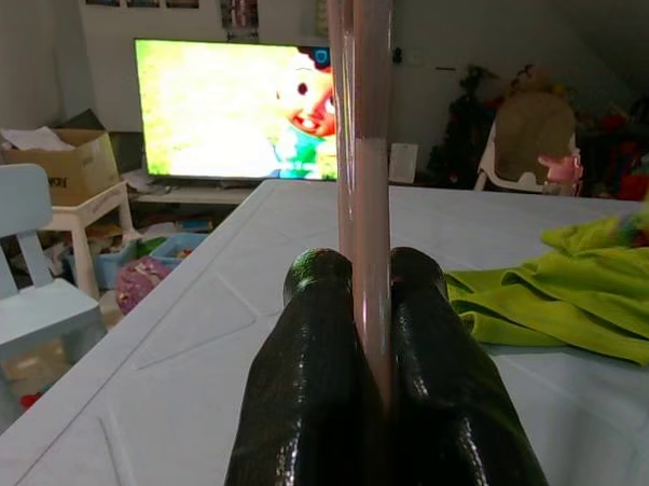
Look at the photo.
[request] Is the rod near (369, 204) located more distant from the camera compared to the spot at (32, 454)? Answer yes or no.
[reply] no
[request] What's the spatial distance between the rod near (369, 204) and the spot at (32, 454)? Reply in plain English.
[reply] My estimate is 217mm.
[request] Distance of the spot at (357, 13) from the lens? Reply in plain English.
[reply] Close to 78mm.
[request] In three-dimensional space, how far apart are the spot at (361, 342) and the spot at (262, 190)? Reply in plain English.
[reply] ~658mm
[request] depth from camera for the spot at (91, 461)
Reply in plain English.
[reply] Roughly 199mm.
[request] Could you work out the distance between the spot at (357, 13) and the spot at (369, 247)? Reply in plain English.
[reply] 42mm or so.
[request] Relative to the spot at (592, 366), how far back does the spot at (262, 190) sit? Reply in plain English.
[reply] Around 428mm deeper.
